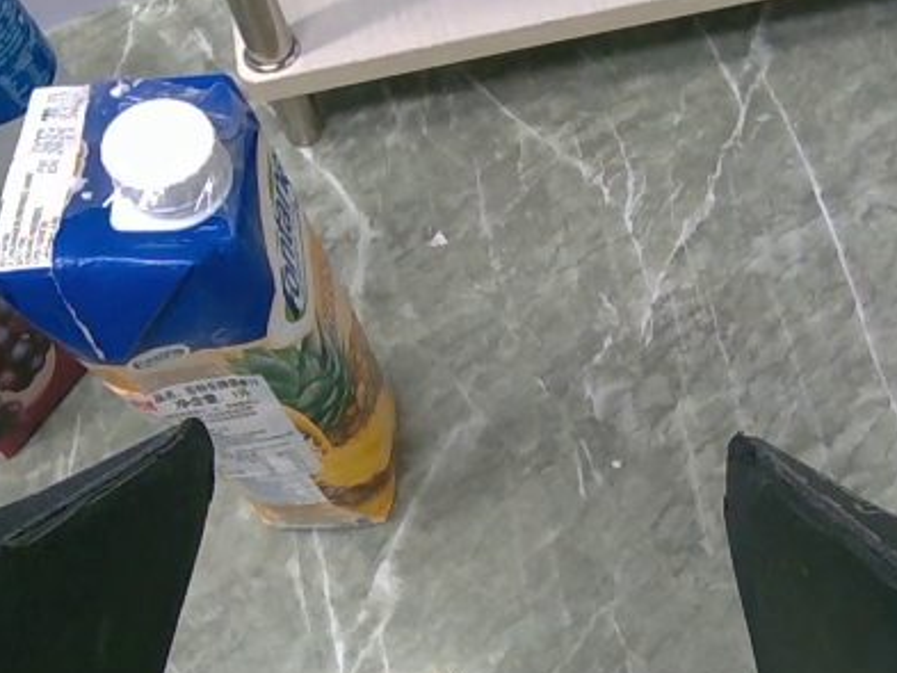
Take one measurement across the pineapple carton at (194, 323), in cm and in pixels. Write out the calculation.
True span ≈ 8.6 cm
Edge pixels: (127, 403), (298, 200)
Span in pixels = √((298 − 127)² + (403 − 200)²) = 265 px
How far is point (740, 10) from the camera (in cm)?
55.9
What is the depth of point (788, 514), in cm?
11.7
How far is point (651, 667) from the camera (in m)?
0.388
